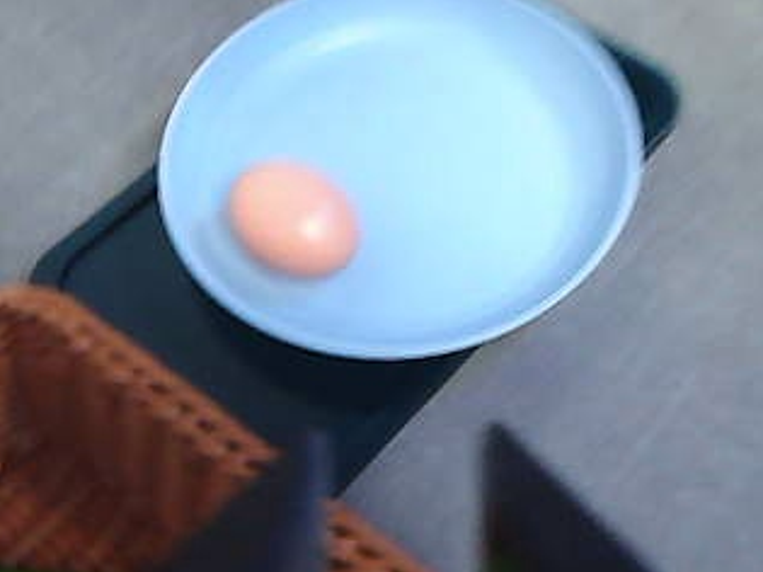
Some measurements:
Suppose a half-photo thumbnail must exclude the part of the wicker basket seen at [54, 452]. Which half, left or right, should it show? right
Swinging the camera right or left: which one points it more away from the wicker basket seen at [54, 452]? right
